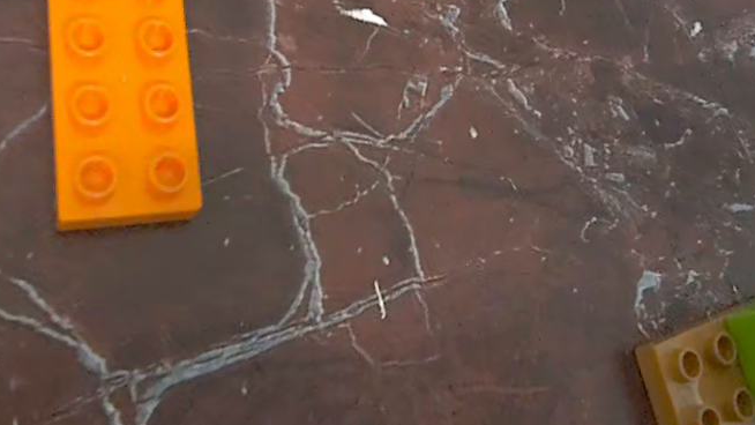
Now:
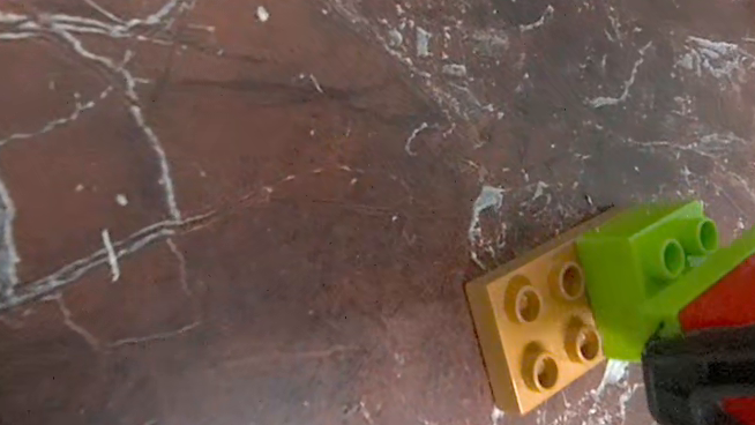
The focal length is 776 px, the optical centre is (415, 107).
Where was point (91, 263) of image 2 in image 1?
[368, 304]
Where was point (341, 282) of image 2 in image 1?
[538, 337]
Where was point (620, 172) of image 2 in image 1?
out of view
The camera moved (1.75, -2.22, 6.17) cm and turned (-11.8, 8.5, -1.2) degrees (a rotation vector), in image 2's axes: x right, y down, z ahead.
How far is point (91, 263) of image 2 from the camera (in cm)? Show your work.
Same point in image 1: (368, 304)
Lens distortion: small, but non-square pixels can throw off triangulation
Depth ≈ 14.9 cm
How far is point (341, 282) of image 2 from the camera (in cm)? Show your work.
Same point in image 1: (538, 337)
Lens distortion: small, but non-square pixels can throw off triangulation
Depth ≈ 17.8 cm
